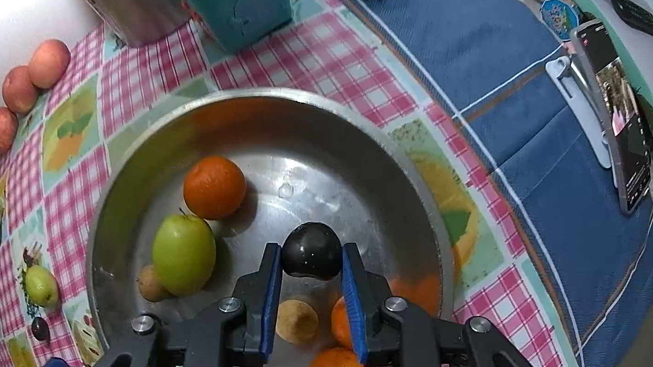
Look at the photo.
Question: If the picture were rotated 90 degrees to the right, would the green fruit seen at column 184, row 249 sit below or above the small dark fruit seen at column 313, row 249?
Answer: Above.

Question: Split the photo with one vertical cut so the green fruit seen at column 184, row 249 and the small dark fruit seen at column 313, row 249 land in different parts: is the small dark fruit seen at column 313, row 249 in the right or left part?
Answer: Right.

